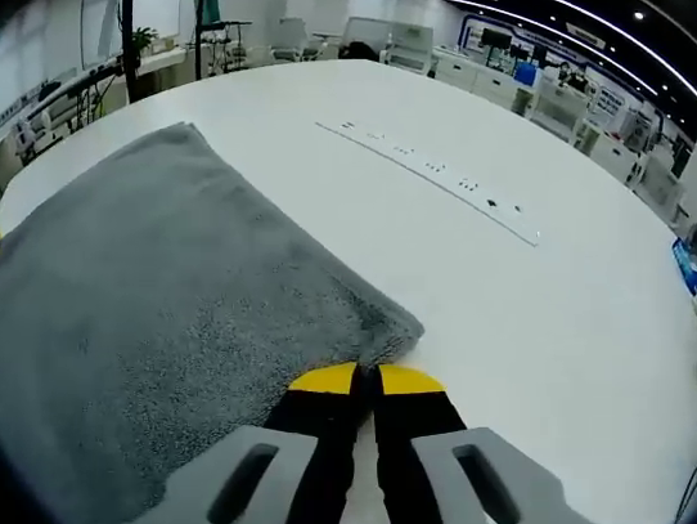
Operator: From this vantage point, how far off is the surface at (398, 258)?
Robot: 17.8 centimetres
Operator: Between the surface at (169, 343) and the surface at (502, 191), what's closest to the camera?
Robot: the surface at (169, 343)
Operator: In this picture, how far from the camera is the surface at (243, 304)?
Robot: 13.4 centimetres
Operator: From the camera's point of view, is the surface at (545, 238) more than 42 centimetres away? True or false?
Robot: false
Operator: Work out how far the surface at (398, 258) is from the surface at (220, 184).
Robot: 15.4 centimetres
